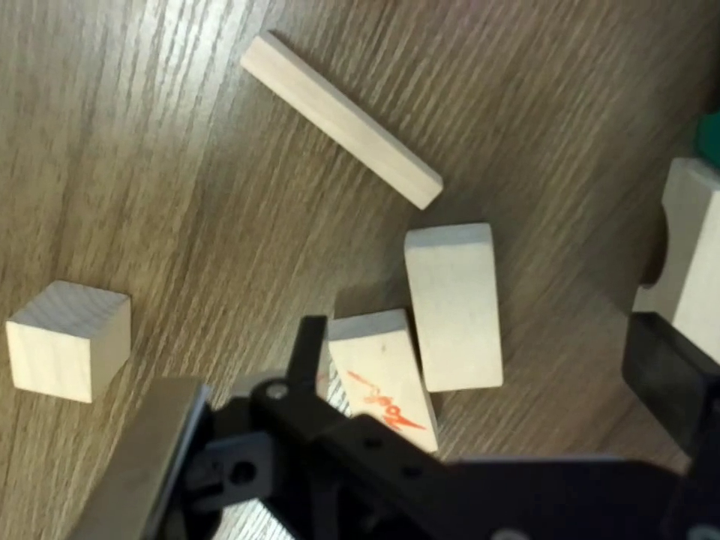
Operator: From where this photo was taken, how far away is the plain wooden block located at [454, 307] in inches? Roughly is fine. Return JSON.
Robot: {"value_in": 7}
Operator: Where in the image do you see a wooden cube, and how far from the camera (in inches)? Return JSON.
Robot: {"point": [71, 340], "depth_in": 7}
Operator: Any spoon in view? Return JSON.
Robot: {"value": false}
